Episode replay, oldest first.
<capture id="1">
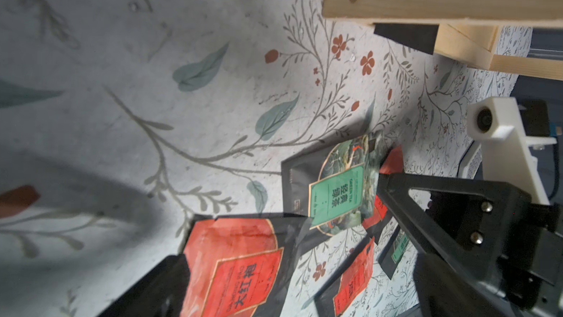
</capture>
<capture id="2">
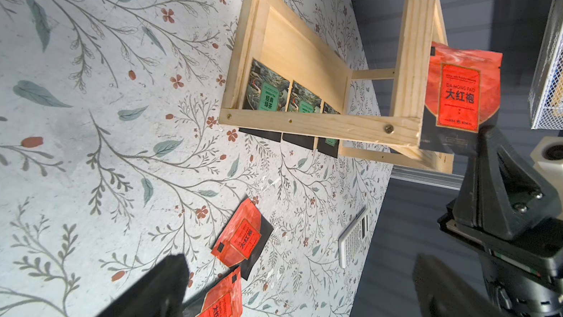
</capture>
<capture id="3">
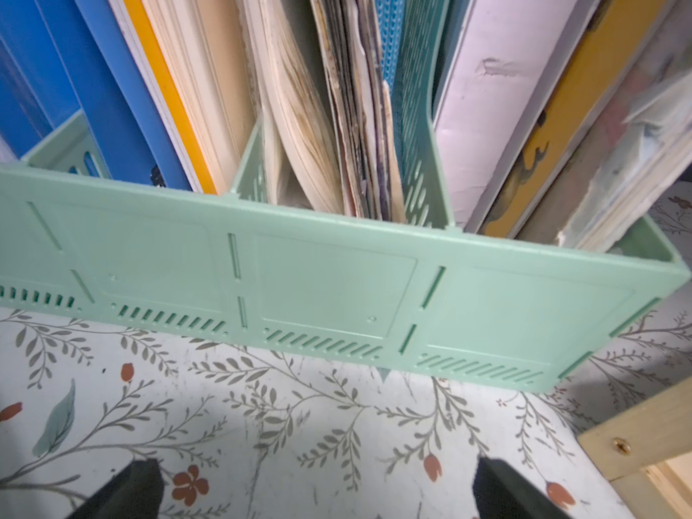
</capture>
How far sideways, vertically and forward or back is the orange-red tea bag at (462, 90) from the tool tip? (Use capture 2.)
Right by 13.7 cm; up by 2.5 cm; forward by 13.0 cm.

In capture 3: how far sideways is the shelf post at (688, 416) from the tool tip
Right by 13.8 cm.

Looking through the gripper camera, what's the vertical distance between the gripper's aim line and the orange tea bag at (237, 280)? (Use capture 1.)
Down by 5.0 cm.

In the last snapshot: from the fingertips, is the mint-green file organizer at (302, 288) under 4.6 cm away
No.

